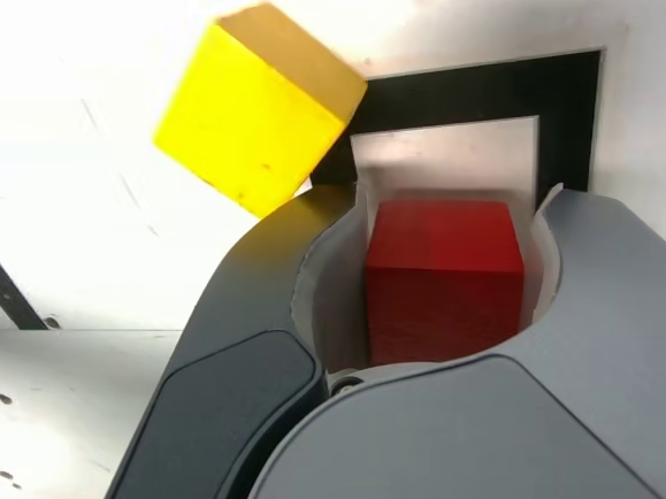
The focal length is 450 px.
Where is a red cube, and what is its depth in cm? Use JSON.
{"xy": [415, 282], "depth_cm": 11.9}
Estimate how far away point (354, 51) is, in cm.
13.9
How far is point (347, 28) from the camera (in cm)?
13.6
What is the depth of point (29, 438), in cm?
31.4
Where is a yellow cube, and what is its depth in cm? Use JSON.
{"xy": [265, 100], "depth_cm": 11.1}
